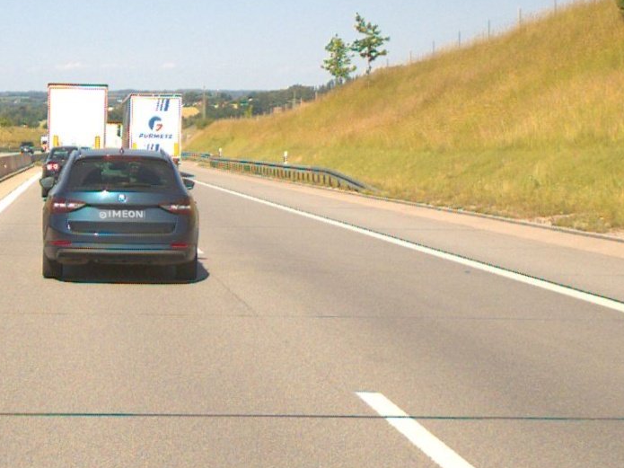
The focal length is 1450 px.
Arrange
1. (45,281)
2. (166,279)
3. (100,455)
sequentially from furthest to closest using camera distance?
(166,279), (45,281), (100,455)

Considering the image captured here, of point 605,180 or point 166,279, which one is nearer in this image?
point 166,279

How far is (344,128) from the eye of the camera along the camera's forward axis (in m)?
73.4

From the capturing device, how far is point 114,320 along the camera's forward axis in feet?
41.3

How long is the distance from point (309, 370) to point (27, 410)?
94.6 inches

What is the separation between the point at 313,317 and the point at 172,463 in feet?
20.4

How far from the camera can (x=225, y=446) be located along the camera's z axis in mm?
7439

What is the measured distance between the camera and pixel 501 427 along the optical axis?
26.9 ft

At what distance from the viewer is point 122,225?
47.5 feet

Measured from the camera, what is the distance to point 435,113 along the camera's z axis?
195 feet

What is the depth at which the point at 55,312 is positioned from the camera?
13058mm

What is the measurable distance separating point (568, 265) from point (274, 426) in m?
12.5

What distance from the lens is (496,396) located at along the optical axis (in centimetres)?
922

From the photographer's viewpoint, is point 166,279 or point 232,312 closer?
point 232,312

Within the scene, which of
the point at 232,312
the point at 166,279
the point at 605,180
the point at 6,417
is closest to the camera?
the point at 6,417

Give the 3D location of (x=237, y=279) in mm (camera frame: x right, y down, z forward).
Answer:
(-856, 500, 16658)

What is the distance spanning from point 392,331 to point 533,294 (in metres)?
3.88

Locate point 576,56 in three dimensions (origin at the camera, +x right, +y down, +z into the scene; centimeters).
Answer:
(943, -612, 5367)

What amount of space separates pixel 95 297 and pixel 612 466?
7.85m

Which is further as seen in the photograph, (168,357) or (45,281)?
(45,281)

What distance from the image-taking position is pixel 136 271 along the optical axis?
579 inches

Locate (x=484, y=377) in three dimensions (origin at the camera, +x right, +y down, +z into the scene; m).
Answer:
(1.13, 0.90, 9.95)

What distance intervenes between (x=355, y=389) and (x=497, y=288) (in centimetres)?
725
